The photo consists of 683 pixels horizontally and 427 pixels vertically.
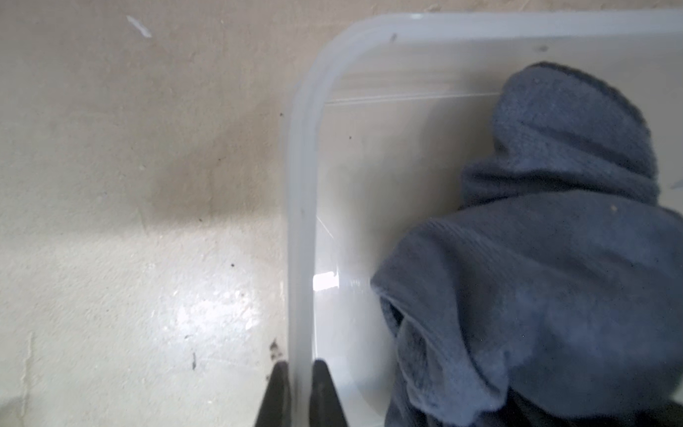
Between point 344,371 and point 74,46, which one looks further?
point 344,371

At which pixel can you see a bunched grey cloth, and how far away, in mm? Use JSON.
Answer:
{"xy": [551, 258], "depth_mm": 117}

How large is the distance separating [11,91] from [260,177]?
92mm

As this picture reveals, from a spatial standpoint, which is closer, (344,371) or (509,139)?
(509,139)

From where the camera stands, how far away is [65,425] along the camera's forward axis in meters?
0.137

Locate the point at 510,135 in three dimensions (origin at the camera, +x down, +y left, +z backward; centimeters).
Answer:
(-2.7, -6.1, -12.8)

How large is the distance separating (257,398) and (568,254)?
0.140 meters

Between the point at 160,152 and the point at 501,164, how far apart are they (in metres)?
0.130

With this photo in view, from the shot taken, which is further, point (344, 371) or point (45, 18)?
point (344, 371)

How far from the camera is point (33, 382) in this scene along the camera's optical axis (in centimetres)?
12.8

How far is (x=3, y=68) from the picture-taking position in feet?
0.325

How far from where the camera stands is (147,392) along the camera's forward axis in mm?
145

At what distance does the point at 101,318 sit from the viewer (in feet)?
0.428

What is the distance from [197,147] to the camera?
0.125 meters

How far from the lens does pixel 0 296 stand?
0.381 ft

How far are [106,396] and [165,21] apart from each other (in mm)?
148

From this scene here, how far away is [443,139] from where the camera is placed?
0.501 feet

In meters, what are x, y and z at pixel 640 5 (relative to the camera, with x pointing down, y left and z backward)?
(-0.094, -0.141, -0.170)
